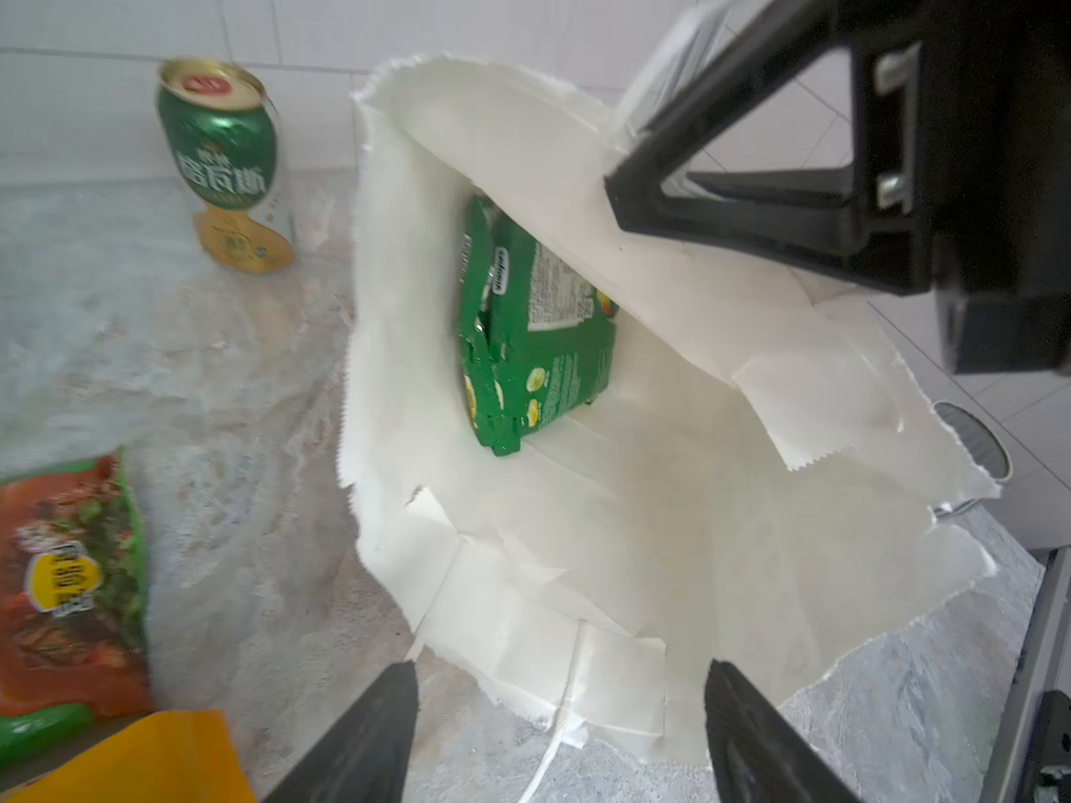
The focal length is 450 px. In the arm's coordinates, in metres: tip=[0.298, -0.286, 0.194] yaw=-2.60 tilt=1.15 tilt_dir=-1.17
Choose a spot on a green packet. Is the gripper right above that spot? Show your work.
Green packet: pixel (41, 539)
Where the gripper would land: (448, 758)
Gap right in the image ≈ -0.199 m
Gap up in the image ≈ 0.072 m
Image right, in the arm's axes = (cos(yaw), sin(yaw)) = (cos(-2.60), sin(-2.60)) = (-0.857, -0.516)
Image up, in the arm's axes = (-sin(yaw), cos(yaw)) = (0.516, -0.857)
Move = gap right * image right + gap up * image up = -0.199 * (-0.857, -0.516) + 0.072 * (0.516, -0.857) = (0.208, 0.041) m
Goal = tip + move = (0.298, -0.286) + (0.208, 0.041) = (0.506, -0.245) m
Distance to move = sqrt(0.208^2 + 0.041^2) = 0.212 m
Lined up (within 0.02 m)? 0.212 >= 0.02, so no
